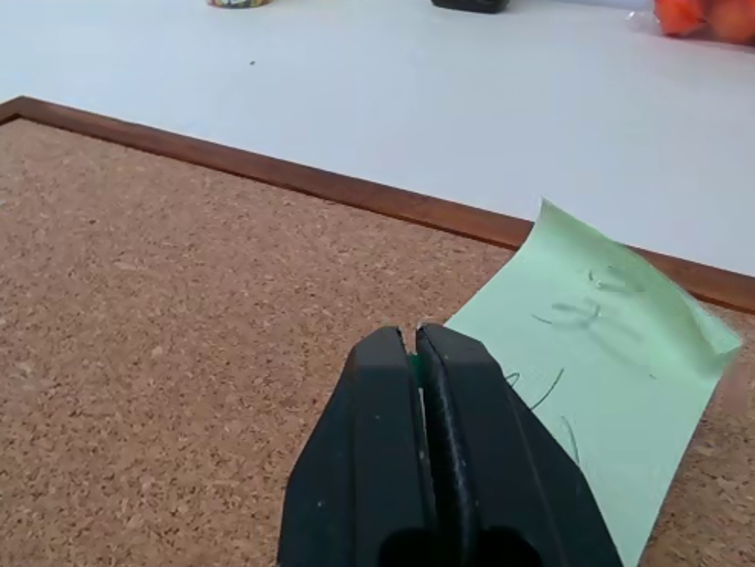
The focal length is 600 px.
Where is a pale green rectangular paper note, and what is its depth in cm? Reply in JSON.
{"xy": [612, 353], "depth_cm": 14.2}
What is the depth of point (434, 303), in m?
0.186
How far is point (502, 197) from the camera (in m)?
0.253
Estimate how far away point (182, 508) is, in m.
0.131
